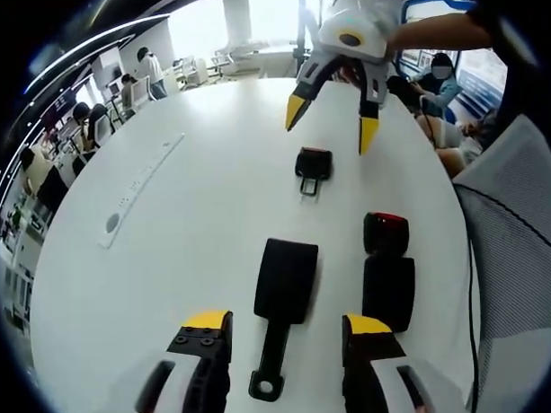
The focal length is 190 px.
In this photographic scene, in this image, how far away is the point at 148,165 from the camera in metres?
0.329

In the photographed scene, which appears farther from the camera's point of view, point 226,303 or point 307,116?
point 307,116

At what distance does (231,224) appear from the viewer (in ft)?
0.738

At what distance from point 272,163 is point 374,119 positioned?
0.160 meters

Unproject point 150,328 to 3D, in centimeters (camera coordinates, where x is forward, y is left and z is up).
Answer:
(14.8, 14.5, -13.3)

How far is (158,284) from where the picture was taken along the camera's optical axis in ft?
0.598

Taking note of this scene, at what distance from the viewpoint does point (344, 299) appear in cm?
16.2

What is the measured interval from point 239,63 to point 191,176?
4054 mm

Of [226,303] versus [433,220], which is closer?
[226,303]

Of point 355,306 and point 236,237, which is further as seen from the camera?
point 236,237

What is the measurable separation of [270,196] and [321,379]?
0.720ft

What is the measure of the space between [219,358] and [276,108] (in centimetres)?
46.6

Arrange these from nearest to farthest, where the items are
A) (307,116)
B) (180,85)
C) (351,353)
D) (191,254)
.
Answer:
1. (351,353)
2. (191,254)
3. (307,116)
4. (180,85)

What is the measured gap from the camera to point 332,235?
0.676 ft

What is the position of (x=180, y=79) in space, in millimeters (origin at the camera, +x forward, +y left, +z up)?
(3030, 2042, 2770)

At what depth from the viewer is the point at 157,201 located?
0.262m

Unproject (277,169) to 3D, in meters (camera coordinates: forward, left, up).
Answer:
(0.277, -0.002, 0.055)

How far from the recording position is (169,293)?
176 millimetres

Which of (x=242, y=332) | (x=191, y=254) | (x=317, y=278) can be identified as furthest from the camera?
(x=191, y=254)

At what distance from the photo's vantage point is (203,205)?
0.813ft

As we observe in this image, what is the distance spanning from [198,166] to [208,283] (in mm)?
200

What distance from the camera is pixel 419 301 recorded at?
14.6cm

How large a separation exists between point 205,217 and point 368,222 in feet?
0.647
